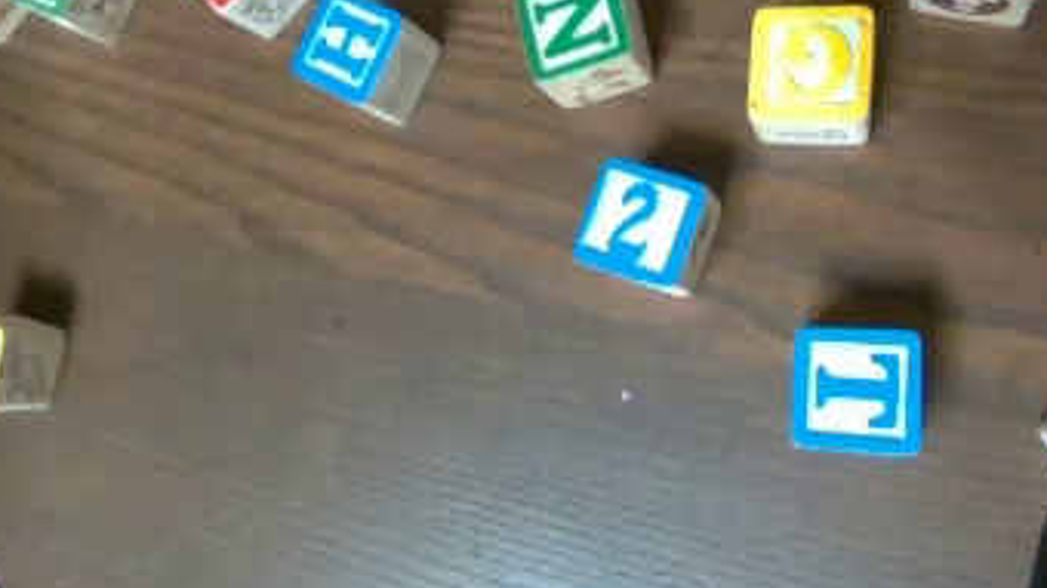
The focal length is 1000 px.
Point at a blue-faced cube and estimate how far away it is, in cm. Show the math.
Pixel: (860, 389)
Edge pixels: (789, 390), (922, 390)
Apparent span = 922 − 789 = 133 px
Real span ≈ 3.1 cm
Depth = focal length × real span ÷ apparent span = 1000 × 3.1 ÷ 133 = 23.3 cm
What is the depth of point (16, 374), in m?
0.356
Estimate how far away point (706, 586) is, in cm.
28.2
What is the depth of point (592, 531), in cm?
29.5
